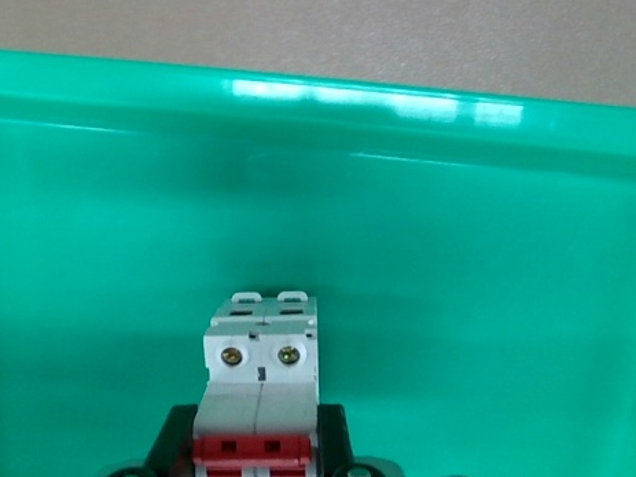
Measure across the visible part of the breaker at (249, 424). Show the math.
Physical size ≈ 3.4 cm
Opposite edges: (194, 426), (316, 422)
Size in pixels = √((316 − 194)² + (426 − 422)²) = 122 px
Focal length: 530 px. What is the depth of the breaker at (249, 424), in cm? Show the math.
Distance = focal length × physical size / size in pixels = 530 × 3.4 / 122 = 14.8 cm
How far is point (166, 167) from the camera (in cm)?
20.5
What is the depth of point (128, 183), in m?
0.208
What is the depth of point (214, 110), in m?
0.172
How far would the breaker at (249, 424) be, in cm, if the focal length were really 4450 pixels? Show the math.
Distance = focal length × physical size / size in pixels = 4450 × 3.4 / 122 = 124.0 cm
